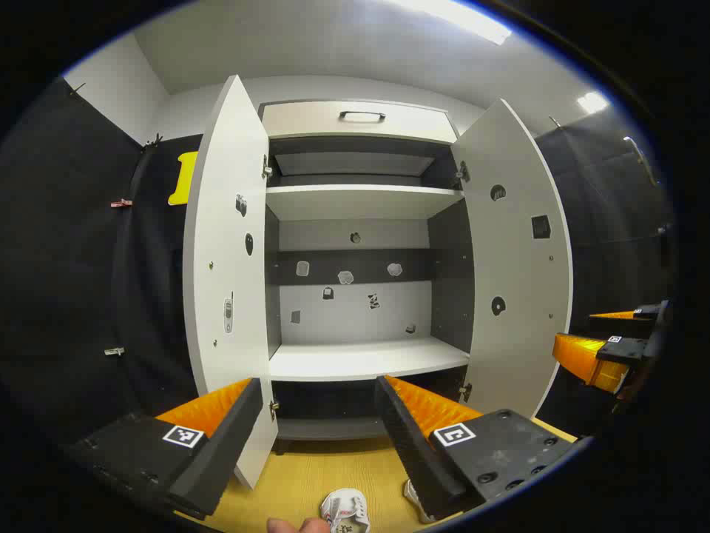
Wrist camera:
Q: As seen in the photo, which lies farther from the camera: the spot at pixel (479,420) or the spot at pixel (327,235)? Use a full sentence.
A: Ranking the spot at pixel (479,420) and the spot at pixel (327,235) by depth, the farther comes out as the spot at pixel (327,235).
Q: Which of the spot at pixel (461,218) and the spot at pixel (151,263) is at the greater distance from the camera? Use a full sentence.
A: Of the spot at pixel (461,218) and the spot at pixel (151,263), the one sitting further away is the spot at pixel (151,263).
Q: What distance separates the spot at pixel (464,412) from the camera (mm)? Use a full sentence.
A: The estimated depth of the spot at pixel (464,412) from the camera is 90 mm.
Q: Work out how far the spot at pixel (327,235) is from the spot at pixel (461,218). Report lengths in mm. Use a full sentence.
A: The real-world distance between the spot at pixel (327,235) and the spot at pixel (461,218) is approximately 404 mm.
Q: Pick the farther one: the spot at pixel (448,225) or the spot at pixel (368,247). Use a full sentence.
A: Of the spot at pixel (448,225) and the spot at pixel (368,247), the more remote from the camera is the spot at pixel (368,247).
